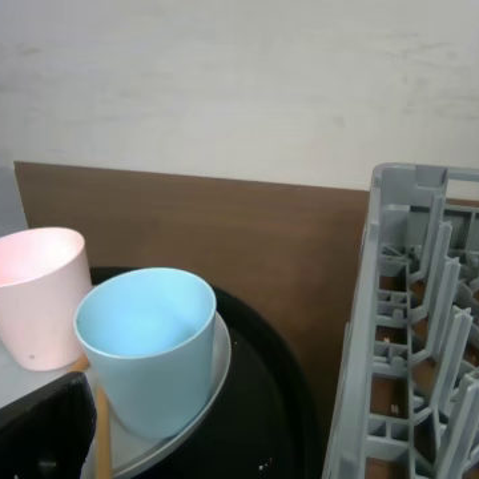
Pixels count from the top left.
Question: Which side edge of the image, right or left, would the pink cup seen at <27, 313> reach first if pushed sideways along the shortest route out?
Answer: left

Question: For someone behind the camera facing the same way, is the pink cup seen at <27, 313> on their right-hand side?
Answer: no

